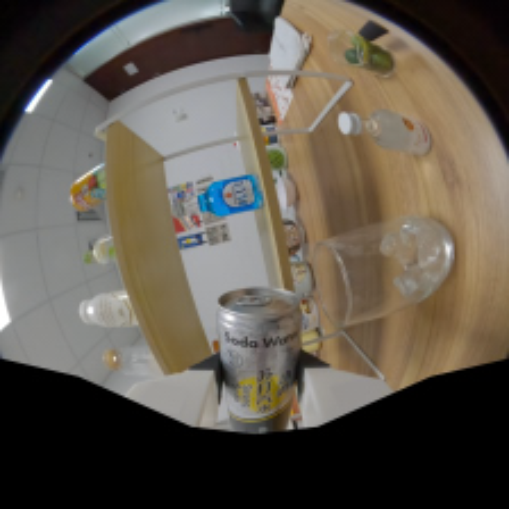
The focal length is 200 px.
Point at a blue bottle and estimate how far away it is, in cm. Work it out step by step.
Position in the image: (242, 194)
Endpoints: (226, 179), (233, 213)
Apparent size = sqrt((233 - 226)^2 + (213 - 179)^2) = 35 px
Real size ≈ 3.6 cm
Distance = focal length * real size / apparent size = 200 * 3.6 / 35 = 20.6 cm
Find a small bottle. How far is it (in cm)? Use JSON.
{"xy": [389, 130], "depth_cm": 9.8}
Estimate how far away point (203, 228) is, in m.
1.976
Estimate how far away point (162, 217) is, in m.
0.310
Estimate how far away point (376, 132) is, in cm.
10.4
